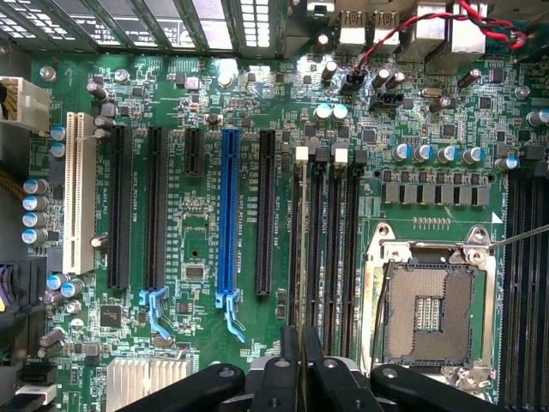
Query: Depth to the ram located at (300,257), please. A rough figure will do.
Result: 19 cm.
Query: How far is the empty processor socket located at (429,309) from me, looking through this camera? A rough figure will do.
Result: 19 cm.
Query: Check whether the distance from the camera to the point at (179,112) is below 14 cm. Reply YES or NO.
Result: NO.
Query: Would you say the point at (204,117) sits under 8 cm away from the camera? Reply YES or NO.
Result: NO.
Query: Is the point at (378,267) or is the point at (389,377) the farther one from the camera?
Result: The point at (378,267).
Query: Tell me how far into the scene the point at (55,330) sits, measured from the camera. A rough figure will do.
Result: 19 cm.
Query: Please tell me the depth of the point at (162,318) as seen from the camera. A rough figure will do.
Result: 19 cm.
